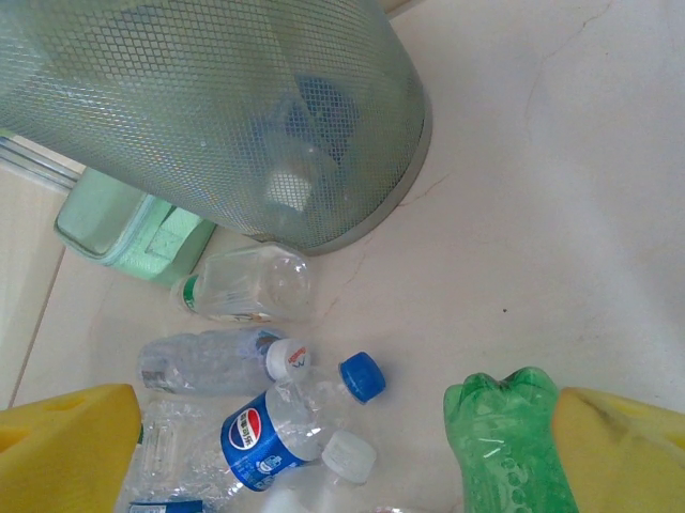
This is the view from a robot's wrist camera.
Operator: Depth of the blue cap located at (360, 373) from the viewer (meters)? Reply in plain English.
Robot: Looking through the camera, the blue cap located at (360, 373) is about 0.274 m away.
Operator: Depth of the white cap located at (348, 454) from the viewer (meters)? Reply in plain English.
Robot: Looking through the camera, the white cap located at (348, 454) is about 0.250 m away.
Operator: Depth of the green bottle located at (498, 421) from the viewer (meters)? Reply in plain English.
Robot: Looking through the camera, the green bottle located at (498, 421) is about 0.197 m away.
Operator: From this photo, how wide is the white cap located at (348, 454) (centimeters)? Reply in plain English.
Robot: The width of the white cap located at (348, 454) is 3.0 cm.
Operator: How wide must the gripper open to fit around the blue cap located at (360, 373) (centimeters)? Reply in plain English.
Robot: The blue cap located at (360, 373) is roughly 2.5 cm across.
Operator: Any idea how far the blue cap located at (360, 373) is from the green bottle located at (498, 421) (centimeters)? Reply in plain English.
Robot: The distance separating the blue cap located at (360, 373) and the green bottle located at (498, 421) is roughly 9.9 cm.
